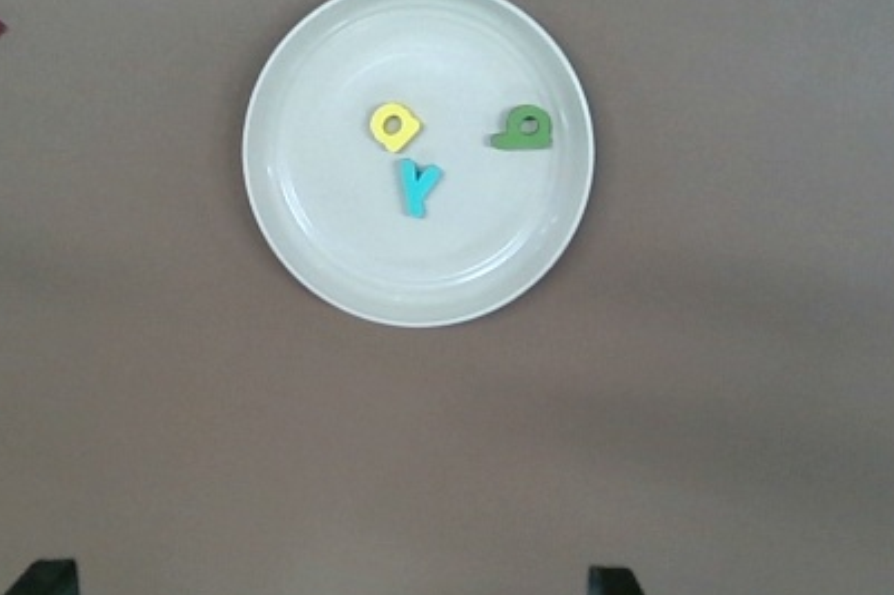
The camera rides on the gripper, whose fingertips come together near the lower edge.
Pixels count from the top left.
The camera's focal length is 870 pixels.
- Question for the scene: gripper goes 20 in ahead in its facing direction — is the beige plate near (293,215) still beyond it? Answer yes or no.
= no
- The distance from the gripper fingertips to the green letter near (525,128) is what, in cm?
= 37.1
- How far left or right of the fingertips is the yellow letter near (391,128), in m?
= 0.010 to the right
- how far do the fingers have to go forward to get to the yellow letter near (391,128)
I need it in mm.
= 353
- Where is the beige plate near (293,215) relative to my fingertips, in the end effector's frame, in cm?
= 4.8 to the left, 5.2 up, 36.0 forward
